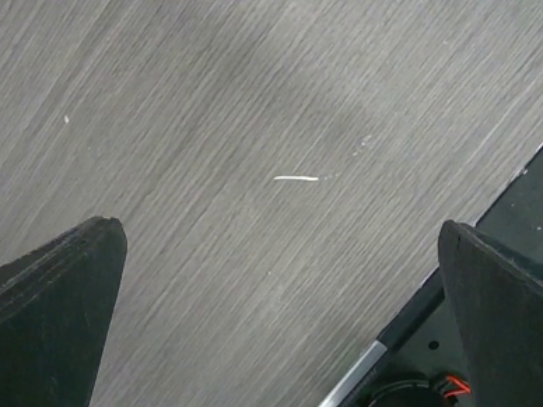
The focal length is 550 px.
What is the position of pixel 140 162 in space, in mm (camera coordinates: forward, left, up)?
(296, 70, 22)

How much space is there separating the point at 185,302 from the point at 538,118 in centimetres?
22.4

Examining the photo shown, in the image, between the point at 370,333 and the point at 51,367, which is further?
the point at 370,333

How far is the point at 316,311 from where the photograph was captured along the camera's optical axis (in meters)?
0.327

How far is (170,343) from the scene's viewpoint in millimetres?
329

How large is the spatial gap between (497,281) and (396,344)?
0.790 ft

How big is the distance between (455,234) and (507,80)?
7.42 inches

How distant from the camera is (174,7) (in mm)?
272

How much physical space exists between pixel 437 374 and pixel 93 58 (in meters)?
0.270

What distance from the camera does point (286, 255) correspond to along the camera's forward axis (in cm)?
31.6

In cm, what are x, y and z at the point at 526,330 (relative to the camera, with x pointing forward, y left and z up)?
(9.7, -4.5, -2.2)

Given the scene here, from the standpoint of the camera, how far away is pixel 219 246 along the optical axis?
312 millimetres

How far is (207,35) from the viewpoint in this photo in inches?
10.90

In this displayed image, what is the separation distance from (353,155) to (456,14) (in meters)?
0.092

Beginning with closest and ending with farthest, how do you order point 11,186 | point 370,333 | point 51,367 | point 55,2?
point 51,367
point 55,2
point 11,186
point 370,333

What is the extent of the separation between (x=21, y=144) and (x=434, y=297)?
0.812 feet

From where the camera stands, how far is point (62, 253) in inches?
4.58

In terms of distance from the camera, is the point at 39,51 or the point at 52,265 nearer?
the point at 52,265

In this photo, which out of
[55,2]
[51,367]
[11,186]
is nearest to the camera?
[51,367]

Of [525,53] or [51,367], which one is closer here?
[51,367]

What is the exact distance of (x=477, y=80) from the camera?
0.289m

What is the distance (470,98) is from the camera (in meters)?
0.292

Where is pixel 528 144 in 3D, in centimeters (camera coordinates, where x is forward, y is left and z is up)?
(30.1, -14.4, 3.3)
